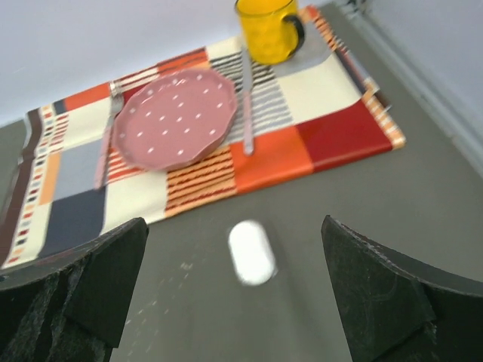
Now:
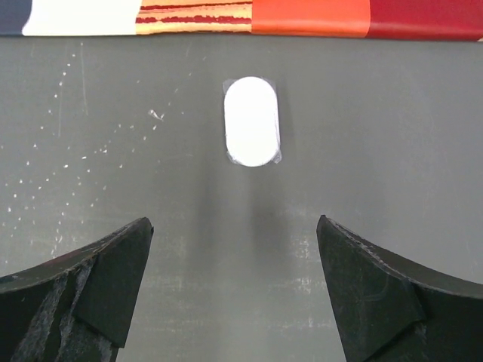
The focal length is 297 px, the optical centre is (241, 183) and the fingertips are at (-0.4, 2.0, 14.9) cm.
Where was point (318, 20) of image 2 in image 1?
[278, 173]
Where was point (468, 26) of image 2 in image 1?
[378, 143]
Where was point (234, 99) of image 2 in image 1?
[236, 238]
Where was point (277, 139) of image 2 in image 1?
[273, 258]
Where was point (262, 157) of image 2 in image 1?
[265, 275]
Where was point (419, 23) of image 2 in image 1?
[345, 152]
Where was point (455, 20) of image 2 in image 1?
[368, 143]
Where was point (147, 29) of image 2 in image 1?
[172, 213]
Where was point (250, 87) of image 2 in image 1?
[245, 227]
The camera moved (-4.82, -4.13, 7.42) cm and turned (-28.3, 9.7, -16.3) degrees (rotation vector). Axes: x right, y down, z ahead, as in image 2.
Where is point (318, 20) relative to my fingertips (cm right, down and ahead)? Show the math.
Match in image 1: (278, 173)
Lens distortion: small
With the camera's turn undone = (278, 173) rotated by (28.3, -9.7, 16.3) degrees = (253, 18)
Parallax in x = 253 − 318 = -65 px
Pixels from centre = 253 − 241 = 12 px
Depth = (focal length × move right − pixels from centre × move ahead) / parallax = (297 × (-4.82) − 12 × 7.42) / (-65) = (-1431.54 − 89.04) / (-65) = -1520.58 / (-65) = 23.4 cm
Right of the camera ≈ 6.2 cm
Down from the camera ≈ -13.0 cm
Offset = (right, down, depth) − fingertips = (6.2, -13.0, 23.4) − (-0.4, 2.0, 14.9) = (6.6, -15.0, 8.5) cm
Would the fingertips close on that exact spot? no
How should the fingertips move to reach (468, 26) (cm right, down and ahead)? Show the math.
Match in image 1: (378, 143)
Lens distortion: small
With the camera's turn undone = (378, 143) rotated by (28.3, -9.7, 16.3) degrees = (367, 21)
Parallax in x = 367 − 468 = -101 px
Pixels from centre = 367 − 241 = 126 px
Depth = (focal length × move right − pixels from centre × move ahead) / parallax = (297 × (-4.82) − 126 × 7.42) / (-101) = (-1431.54 − 934.92) / (-101) = -2366.46 / (-101) = 23.4 cm
Right of the camera ≈ 18.1 cm
Down from the camera ≈ -12.5 cm
Offset = (right, down, depth) − fingertips = (18.1, -12.5, 23.4) − (-0.4, 2.0, 14.9) = (18.5, -14.5, 8.5) cm
Would the fingertips close on that exact spot? no
